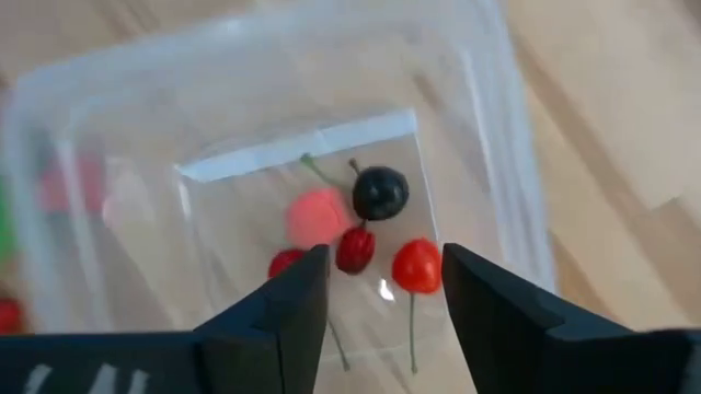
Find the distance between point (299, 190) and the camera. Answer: about 0.174 metres
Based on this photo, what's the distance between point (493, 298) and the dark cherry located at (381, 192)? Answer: about 0.085 metres
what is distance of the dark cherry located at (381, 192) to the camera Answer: about 0.154 metres
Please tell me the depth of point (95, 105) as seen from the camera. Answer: about 0.181 metres
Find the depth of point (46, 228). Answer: about 0.188 metres
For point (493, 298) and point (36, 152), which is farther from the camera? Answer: point (36, 152)
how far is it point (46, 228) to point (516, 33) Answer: about 0.256 metres
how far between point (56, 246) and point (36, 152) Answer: about 0.051 metres
